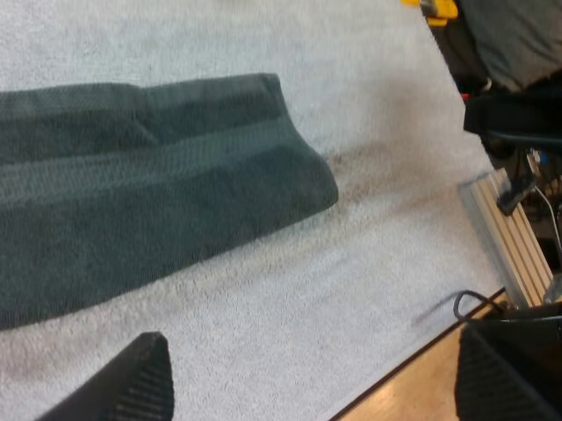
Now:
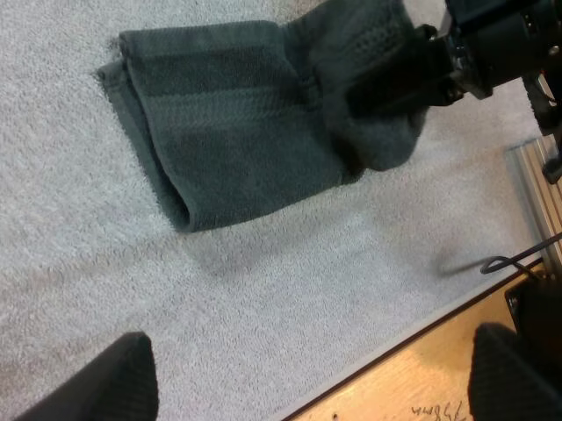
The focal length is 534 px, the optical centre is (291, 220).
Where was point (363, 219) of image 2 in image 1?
[326, 264]
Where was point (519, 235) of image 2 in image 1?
[479, 267]
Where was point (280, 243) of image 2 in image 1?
[246, 295]
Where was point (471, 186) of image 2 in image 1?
[429, 223]
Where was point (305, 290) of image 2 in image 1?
[273, 341]
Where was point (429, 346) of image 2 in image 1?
[402, 385]
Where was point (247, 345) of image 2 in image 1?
[217, 402]
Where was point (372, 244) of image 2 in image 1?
[338, 288]
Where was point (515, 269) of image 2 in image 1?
[479, 302]
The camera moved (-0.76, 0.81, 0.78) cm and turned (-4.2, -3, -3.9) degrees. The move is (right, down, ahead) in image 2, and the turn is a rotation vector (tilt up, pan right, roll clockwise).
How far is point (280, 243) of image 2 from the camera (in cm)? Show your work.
Same point in image 1: (246, 295)
Lens distortion: small
With the camera's turn undone = (246, 295) rotated by (4.2, 3, 3.9) degrees = (271, 253)
Shift in y = 253 - 243 = 10 px
Pixels from centre = 253 - 220 = 33 px
Depth = (focal length * move down - pixels from centre * move ahead) / shift = (534 * 0.81 - 33 * 0.78) / 10 = (432.54 - 25.74) / 10 = 406.8 / 10 = 40.7 cm
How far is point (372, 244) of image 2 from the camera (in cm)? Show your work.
Same point in image 1: (338, 288)
Lens distortion: small
With the camera's turn undone = (338, 288) rotated by (4.2, 3, 3.9) degrees = (362, 253)
Shift in x = 362 - 372 = -10 px
Pixels from centre = 362 - 291 = 71 px
Depth = (focal length * move right - pixels from centre * move ahead) / shift = (534 * (-0.76) - 71 * 0.78) / (-10) = (-405.84 - 55.38) / (-10) = -461.22 / (-10) = 46.1 cm
